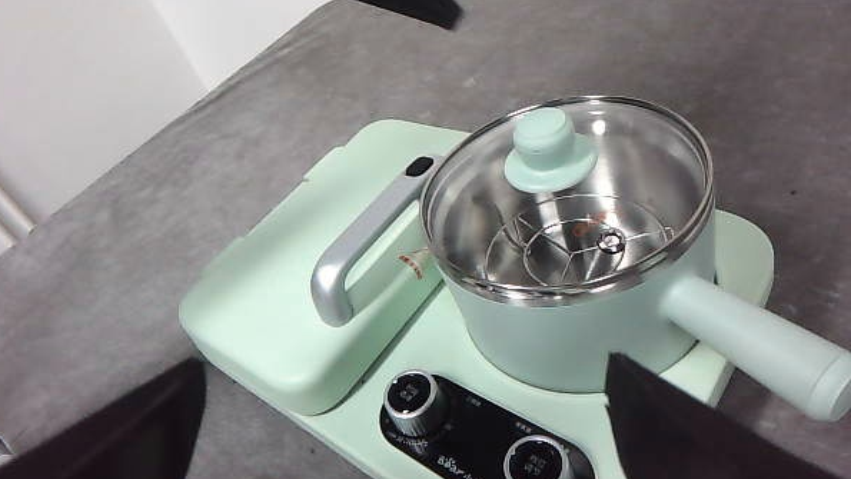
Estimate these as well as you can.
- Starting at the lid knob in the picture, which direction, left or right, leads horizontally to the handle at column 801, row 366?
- right
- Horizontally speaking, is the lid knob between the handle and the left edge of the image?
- yes
